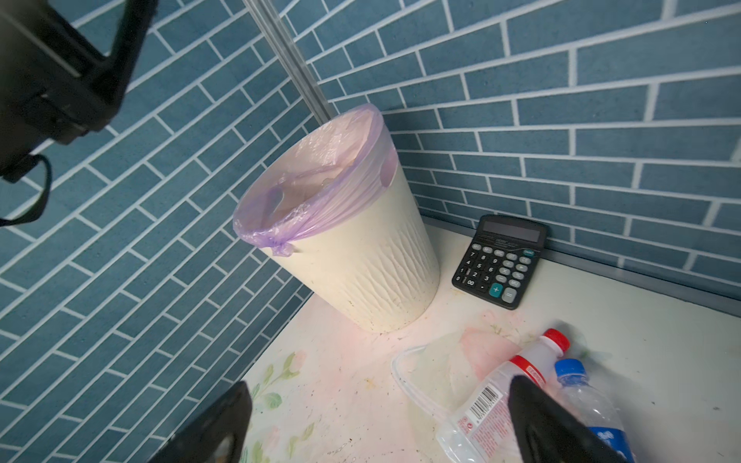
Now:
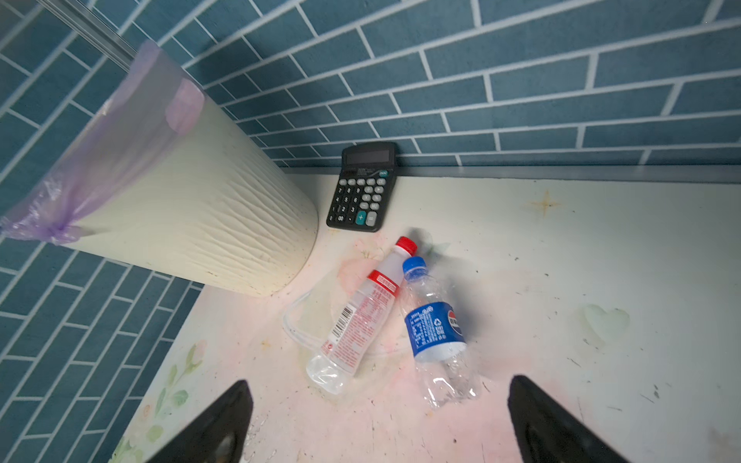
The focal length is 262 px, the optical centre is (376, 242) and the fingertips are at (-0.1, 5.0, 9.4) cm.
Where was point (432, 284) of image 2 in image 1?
[598, 400]
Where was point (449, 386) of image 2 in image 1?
out of view
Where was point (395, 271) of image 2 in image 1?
[545, 366]
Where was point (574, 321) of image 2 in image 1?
out of view
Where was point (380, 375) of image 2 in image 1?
out of view
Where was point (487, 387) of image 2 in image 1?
out of view
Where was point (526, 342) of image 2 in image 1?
out of view
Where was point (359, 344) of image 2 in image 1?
[500, 435]
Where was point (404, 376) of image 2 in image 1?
out of view
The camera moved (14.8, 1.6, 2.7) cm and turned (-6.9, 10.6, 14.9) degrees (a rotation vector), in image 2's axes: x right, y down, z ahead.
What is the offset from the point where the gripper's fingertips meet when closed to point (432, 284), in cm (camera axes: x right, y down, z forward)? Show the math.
In image 1: (598, 400)
Lens distortion: small
Corrected for the turn = (598, 400) rotated by (6.9, -10.6, -14.9) degrees = (541, 298)
Disparity in x = 541 - 432 = 109 px
Pixels from centre = 541 - 376 = 165 px
Depth = (focal length * move right - pixels from centre * move ahead) / disparity = (262 * 14.8 - 165 * 2.7) / 109 = (3877.6 - 445.5) / 109 = 3432.1 / 109 = 31.5 cm
Right of the camera ≈ 6.6 cm
Down from the camera ≈ 4.7 cm
From the fingertips = (right, down, depth) - fingertips = (6.6, 4.7, 31.5) - (-0.1, 5.0, 9.4) = (6.7, -0.3, 22.1) cm
If I closed now, would that point be between the fingertips? no
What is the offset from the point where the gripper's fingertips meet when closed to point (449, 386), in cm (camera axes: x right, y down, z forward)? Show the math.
In image 1: out of view, so can't triangulate
Estimated depth ≈ 24.1 cm
Right of the camera ≈ 6.6 cm
Down from the camera ≈ 12.4 cm
From the fingertips = (right, down, depth) - fingertips = (6.6, 12.4, 24.1) - (-0.1, 5.0, 9.4) = (6.7, 7.4, 14.7) cm
If I closed now, would that point be between the fingertips? no
